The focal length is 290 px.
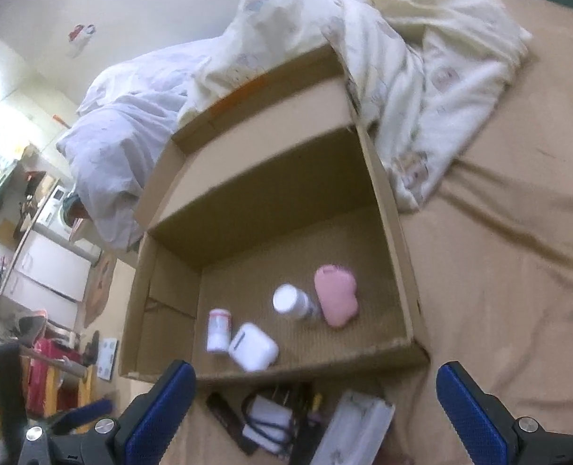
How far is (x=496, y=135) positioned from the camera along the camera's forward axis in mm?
244

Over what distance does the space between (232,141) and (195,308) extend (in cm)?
22.0

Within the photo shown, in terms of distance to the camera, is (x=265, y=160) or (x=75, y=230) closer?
(x=265, y=160)

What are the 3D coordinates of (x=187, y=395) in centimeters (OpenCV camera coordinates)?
(-3.9, 5.8, 9.1)

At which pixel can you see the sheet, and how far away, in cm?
[533,285], 16.1 cm

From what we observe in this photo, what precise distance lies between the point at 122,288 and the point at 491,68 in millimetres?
2026

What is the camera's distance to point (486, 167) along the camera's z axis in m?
0.231

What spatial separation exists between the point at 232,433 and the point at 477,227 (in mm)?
302

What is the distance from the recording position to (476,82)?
0.262m

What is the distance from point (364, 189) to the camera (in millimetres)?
278

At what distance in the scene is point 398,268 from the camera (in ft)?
0.457

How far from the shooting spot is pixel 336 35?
1.071ft

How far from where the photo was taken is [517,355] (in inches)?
5.63

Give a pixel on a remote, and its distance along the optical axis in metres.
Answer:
(344, 459), 0.152 metres

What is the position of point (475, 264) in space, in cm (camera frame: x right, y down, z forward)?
(15.6, 2.1, 20.2)

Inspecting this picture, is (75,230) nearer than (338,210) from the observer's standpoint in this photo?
No

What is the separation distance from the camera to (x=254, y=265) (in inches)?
13.46

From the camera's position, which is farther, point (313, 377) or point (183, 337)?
point (183, 337)

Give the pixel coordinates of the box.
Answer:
[402,257]

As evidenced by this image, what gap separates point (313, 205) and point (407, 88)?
18.8 cm
